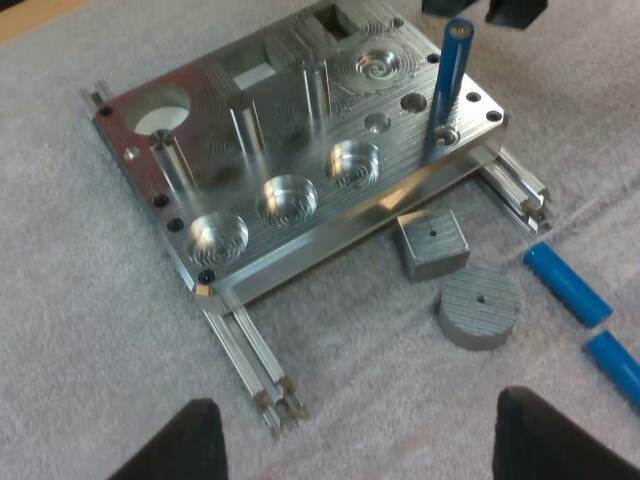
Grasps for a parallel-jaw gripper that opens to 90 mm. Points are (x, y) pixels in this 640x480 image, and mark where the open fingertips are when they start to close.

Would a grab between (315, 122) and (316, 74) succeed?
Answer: Yes

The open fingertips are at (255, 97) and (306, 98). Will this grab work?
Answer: No

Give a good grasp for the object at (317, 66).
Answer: [[291, 97], [343, 98]]

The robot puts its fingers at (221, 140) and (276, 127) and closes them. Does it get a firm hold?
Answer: Yes

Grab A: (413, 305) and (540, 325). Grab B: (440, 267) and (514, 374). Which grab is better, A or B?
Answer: A

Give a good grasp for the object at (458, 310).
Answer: [[424, 295], [529, 332]]

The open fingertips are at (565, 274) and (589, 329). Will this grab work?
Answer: No

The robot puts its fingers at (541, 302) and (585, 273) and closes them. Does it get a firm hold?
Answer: Yes

